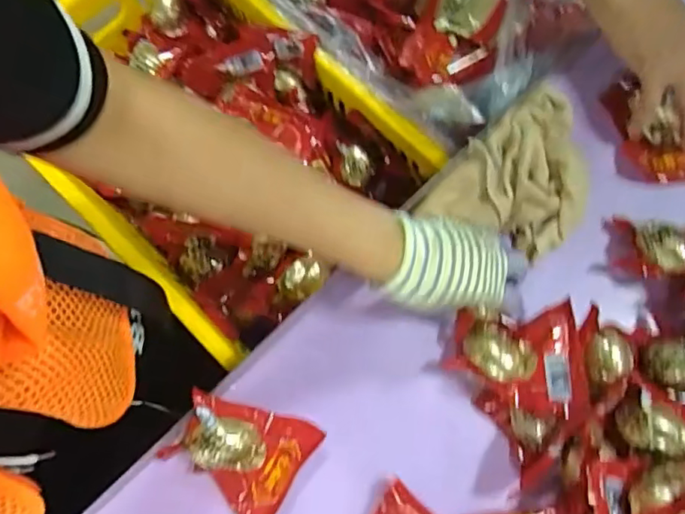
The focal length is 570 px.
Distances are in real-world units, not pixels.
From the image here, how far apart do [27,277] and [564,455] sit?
0.41m

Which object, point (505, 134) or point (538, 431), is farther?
point (505, 134)

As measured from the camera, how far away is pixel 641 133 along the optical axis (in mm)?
544

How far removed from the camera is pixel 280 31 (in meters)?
0.62

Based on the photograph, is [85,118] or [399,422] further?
[399,422]

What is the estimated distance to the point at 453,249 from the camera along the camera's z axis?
45.2 centimetres

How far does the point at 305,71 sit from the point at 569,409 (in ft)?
1.45

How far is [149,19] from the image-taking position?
2.316 feet

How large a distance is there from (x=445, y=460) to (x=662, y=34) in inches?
16.31

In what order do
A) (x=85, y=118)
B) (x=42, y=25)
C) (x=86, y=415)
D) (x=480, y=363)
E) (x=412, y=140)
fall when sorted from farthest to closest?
(x=412, y=140) → (x=480, y=363) → (x=86, y=415) → (x=85, y=118) → (x=42, y=25)

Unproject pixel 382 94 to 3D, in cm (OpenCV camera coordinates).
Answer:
(4.1, -16.5, 58.3)

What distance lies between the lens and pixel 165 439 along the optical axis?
477 millimetres

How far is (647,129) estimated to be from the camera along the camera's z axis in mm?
538

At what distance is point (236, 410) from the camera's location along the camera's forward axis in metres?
0.48

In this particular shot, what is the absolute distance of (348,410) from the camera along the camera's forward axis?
1.671ft

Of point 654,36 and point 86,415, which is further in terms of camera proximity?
point 654,36

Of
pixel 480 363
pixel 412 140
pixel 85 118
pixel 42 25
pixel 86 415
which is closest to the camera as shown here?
pixel 42 25

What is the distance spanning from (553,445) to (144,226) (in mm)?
452

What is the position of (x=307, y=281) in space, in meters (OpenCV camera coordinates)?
(-0.036, 0.025, 0.585)

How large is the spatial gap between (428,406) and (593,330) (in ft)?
0.51

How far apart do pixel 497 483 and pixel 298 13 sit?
1.655 ft

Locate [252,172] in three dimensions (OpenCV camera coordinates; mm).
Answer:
(-56, -52, 361)

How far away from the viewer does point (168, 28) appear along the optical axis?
695mm
